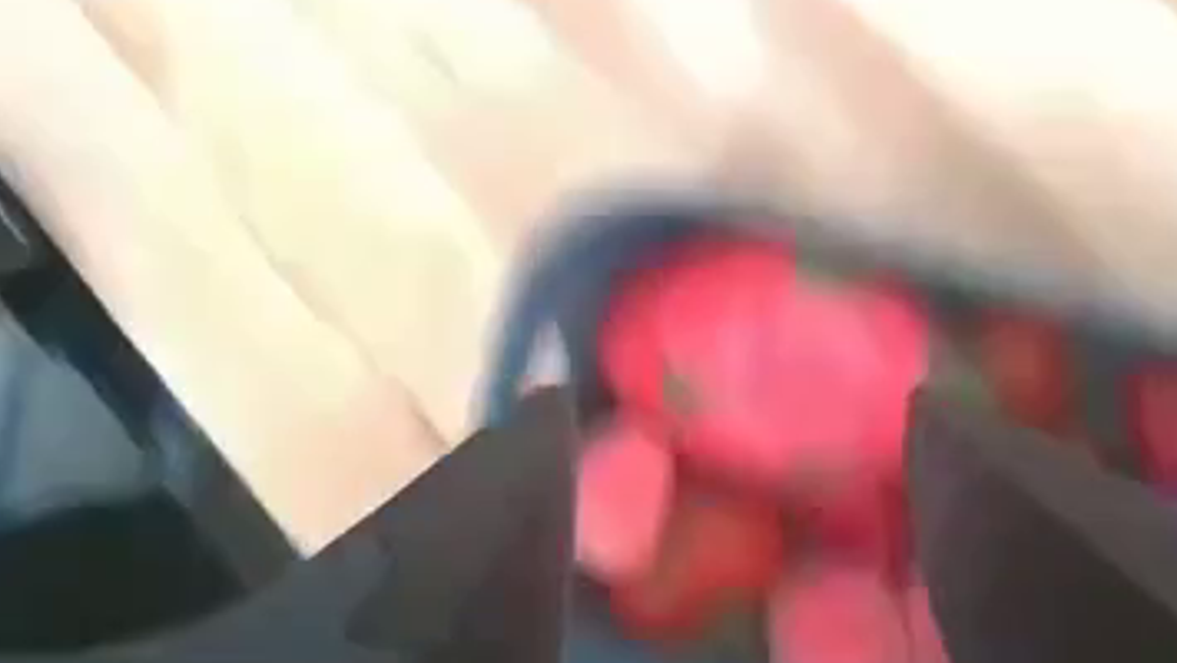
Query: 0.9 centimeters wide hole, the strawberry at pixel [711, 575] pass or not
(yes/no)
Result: No
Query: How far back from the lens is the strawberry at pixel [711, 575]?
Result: Close to 21.4 centimeters.
